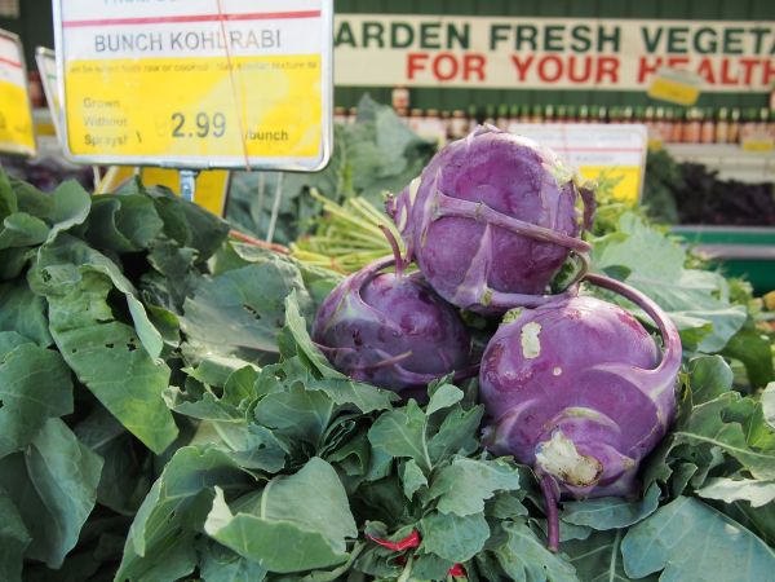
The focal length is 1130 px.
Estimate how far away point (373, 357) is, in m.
0.67
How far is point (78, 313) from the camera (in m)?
0.68
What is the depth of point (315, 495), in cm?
61.3
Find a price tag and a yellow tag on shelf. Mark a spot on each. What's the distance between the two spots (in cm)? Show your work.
Price tag: pixel (598, 151), depth ≈ 127.5 cm
Yellow tag on shelf: pixel (676, 87), depth ≈ 219.2 cm
Difference across the image ≈ 39.8 cm
Depth difference = 219.2 − 127.5 = 91.7 cm
Straight-line distance = √(difference across the image² + depth difference²) = √(39.8² + 91.7²) = 100.0 cm
